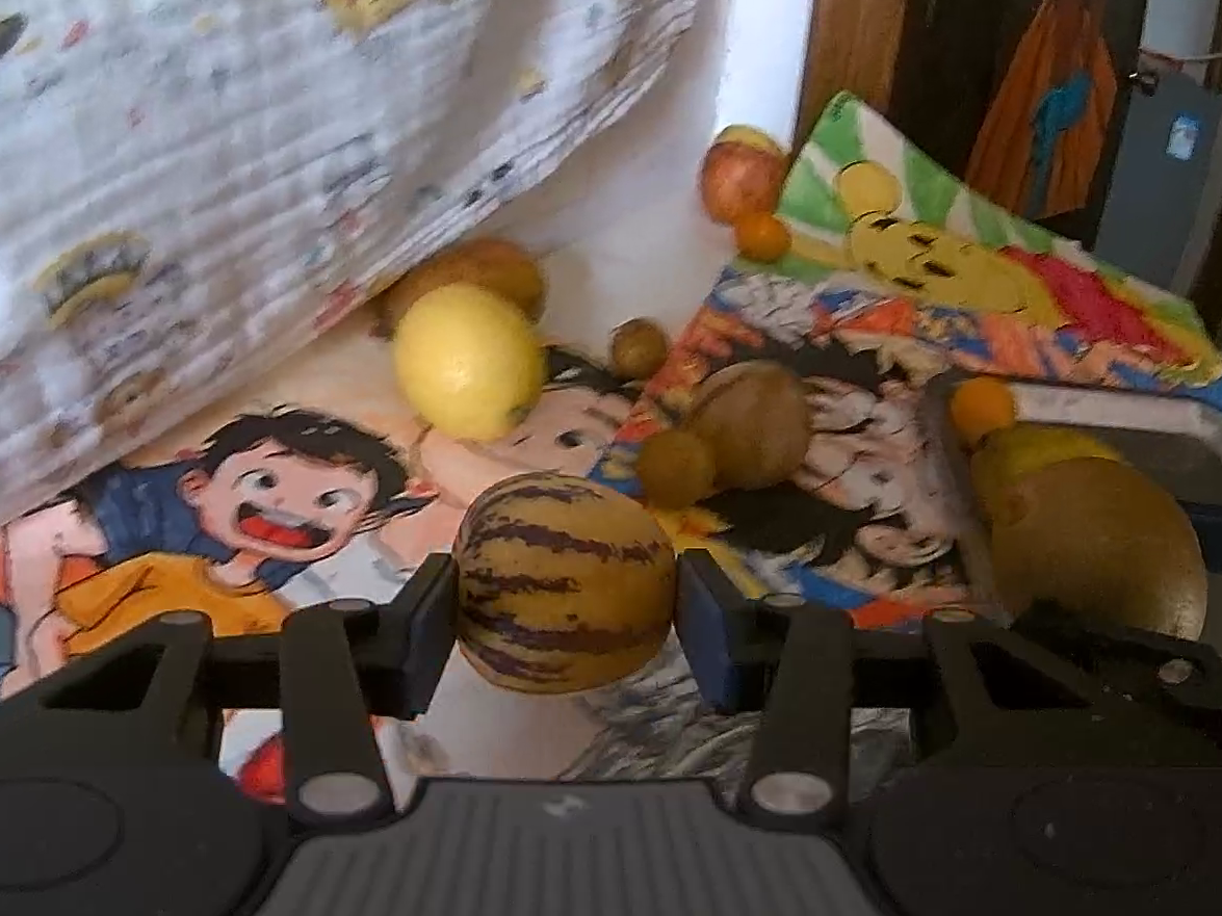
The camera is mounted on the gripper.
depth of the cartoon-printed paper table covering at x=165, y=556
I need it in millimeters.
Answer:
about 220 millimeters
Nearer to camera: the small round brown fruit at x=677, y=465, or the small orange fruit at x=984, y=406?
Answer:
the small round brown fruit
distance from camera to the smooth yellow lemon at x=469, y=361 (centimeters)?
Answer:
about 27.1 centimeters
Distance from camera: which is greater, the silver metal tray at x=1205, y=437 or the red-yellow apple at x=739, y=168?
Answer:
the red-yellow apple
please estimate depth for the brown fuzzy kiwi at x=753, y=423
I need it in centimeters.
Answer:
about 26.7 centimeters
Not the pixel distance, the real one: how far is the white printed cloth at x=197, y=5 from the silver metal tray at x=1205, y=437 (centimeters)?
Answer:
about 48.1 centimeters
